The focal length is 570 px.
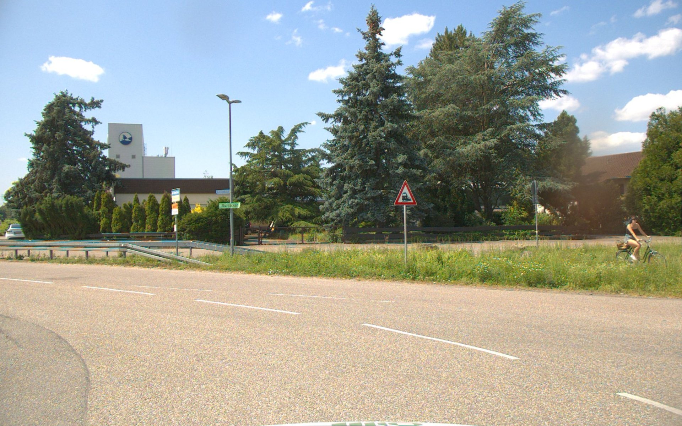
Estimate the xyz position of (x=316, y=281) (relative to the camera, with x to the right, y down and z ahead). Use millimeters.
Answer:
(-843, 1946, 16246)

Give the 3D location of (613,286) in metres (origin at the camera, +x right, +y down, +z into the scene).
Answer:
(6.42, 1.77, 13.81)

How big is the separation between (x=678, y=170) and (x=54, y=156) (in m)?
43.2

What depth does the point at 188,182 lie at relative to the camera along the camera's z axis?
1726 inches

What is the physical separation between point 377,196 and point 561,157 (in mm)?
15520

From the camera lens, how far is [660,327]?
866cm

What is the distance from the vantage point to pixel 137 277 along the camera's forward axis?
17.5 metres

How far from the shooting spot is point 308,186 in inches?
2364

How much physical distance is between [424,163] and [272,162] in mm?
23584

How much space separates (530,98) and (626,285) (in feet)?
92.4

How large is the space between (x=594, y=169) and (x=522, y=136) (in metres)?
13.1

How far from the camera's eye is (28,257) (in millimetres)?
26716

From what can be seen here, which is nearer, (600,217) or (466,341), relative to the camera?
(466,341)

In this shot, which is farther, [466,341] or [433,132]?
[433,132]

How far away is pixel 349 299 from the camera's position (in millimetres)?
12170

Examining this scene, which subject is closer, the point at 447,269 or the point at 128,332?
the point at 128,332

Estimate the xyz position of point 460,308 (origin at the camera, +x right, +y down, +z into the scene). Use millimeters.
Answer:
(2152, 1782, 10828)

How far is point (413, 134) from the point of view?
1701 inches

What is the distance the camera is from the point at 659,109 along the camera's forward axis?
42.8 metres

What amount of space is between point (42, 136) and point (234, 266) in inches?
980

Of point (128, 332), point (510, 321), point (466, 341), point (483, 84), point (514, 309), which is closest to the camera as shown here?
point (466, 341)

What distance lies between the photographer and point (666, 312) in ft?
33.8

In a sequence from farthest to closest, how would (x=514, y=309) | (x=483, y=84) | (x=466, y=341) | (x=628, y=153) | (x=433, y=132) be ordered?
(x=628, y=153) → (x=433, y=132) → (x=483, y=84) → (x=514, y=309) → (x=466, y=341)
